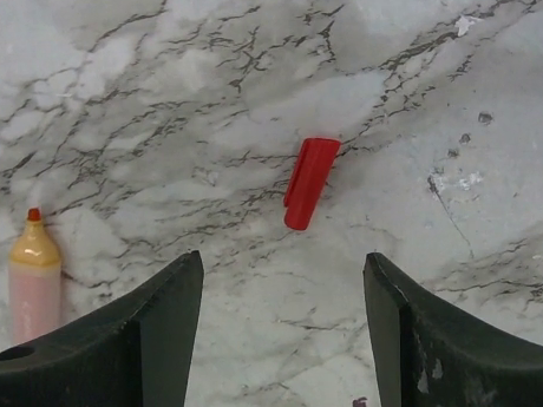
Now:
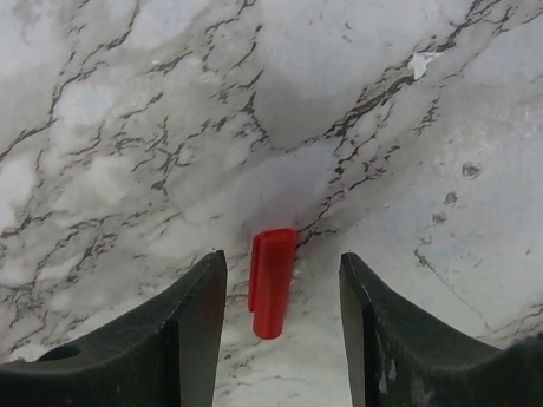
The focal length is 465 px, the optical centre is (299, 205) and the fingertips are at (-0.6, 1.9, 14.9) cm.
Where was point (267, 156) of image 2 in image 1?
[330, 75]
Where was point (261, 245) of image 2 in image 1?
[307, 150]
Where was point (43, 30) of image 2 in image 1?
out of view
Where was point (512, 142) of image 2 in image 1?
[521, 101]
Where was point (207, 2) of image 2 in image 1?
out of view
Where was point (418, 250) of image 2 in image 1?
[431, 178]
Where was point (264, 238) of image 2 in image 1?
[311, 144]
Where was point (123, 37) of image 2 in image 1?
out of view
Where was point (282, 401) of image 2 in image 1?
[288, 297]
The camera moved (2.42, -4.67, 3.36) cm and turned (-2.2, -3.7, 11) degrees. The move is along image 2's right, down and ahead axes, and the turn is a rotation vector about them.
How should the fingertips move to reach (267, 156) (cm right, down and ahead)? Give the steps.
Match in image 1: (330, 75)
Lens distortion: small
With the camera's turn undone = (330, 75) rotated by (2.2, 3.7, -11) degrees = (333, 48)
Parallax in y = 48 − 156 = -108 px
Pixels from centre = 48 − 205 = -157 px
Depth = (focal length × move down − pixels from centre × move ahead) / parallax = (465 × (-4.67) − (-157) × 3.36) / (-108) = (-2171.55 − (-527.52)) / (-108) = -1644.03 / (-108) = 15.2 cm
Right of the camera = (x − centre x) × depth / focal length = (267 − 299) × 15.2 / 465 = -1.0 cm
Down from the camera = (y − centre y) × depth / focal length = (156 − 205) × 15.2 / 465 = -1.6 cm
Offset = (right, down, depth) − fingertips = (-1.0, -1.6, 15.2) − (-0.6, 1.9, 14.9) = (-0.4, -3.5, 0.3) cm
Would the fingertips close on that exact spot? no
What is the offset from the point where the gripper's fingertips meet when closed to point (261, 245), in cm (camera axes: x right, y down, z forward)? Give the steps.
Match in image 1: (307, 150)
Lens distortion: small
With the camera's turn undone = (307, 150) rotated by (2.2, 3.7, -11) degrees = (325, 128)
Parallax in y = 128 − 245 = -117 px
Pixels from centre = 128 − 205 = -77 px
Depth = (focal length × move down − pixels from centre × move ahead) / parallax = (465 × (-4.67) − (-77) × 3.36) / (-117) = (-2171.55 − (-258.72)) / (-117) = -1912.83 / (-117) = 16.3 cm
Right of the camera = (x − centre x) × depth / focal length = (261 − 299) × 16.3 / 465 = -1.3 cm
Down from the camera = (y − centre y) × depth / focal length = (245 − 205) × 16.3 / 465 = 1.4 cm
Offset = (right, down, depth) − fingertips = (-1.3, 1.4, 16.3) − (-0.6, 1.9, 14.9) = (-0.7, -0.5, 1.4) cm
Would the fingertips close on that exact spot? maybe
